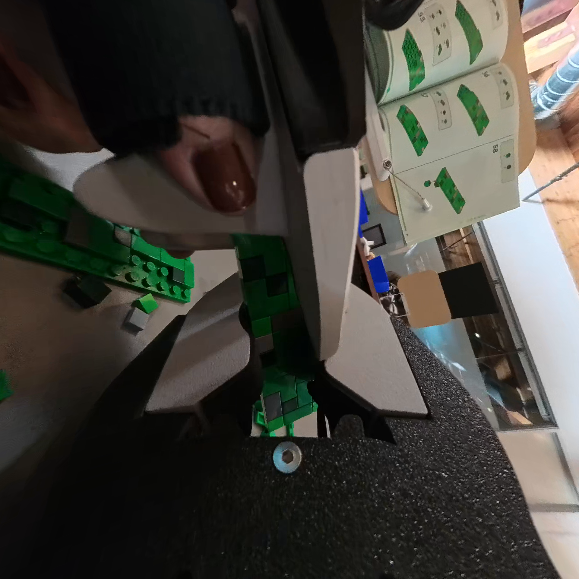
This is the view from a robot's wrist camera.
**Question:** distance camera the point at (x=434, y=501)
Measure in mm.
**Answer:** 44 mm

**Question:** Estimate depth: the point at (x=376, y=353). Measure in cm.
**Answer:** 7.8 cm

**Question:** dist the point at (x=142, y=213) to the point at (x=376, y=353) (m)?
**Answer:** 0.078 m

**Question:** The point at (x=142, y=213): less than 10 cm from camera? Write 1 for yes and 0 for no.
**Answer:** 1

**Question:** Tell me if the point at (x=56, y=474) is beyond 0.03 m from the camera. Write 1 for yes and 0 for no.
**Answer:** 1

